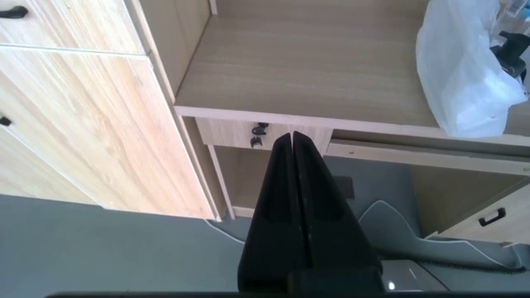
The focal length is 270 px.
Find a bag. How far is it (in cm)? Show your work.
Pixel: (460, 67)
Edge pixels: (420, 81), (496, 58)
Apparent span = sqrt((496 - 420)^2 + (81 - 58)^2) = 79 px
True span: about 12.9 cm
Distance from the camera = focal length * true span / apparent span = 270 * 12.9 / 79 = 44.1 cm
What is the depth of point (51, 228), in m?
1.121
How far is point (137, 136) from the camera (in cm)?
61.7
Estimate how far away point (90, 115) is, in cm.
56.8
